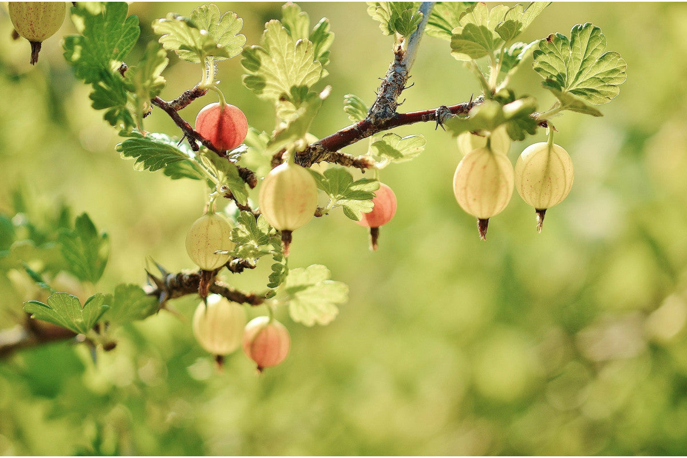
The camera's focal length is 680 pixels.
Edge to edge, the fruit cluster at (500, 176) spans 3.2 cm.
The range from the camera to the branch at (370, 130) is 18.3 cm.
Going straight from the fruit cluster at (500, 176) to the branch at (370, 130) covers 3.7 cm.
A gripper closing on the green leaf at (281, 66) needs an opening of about 2.2 cm.
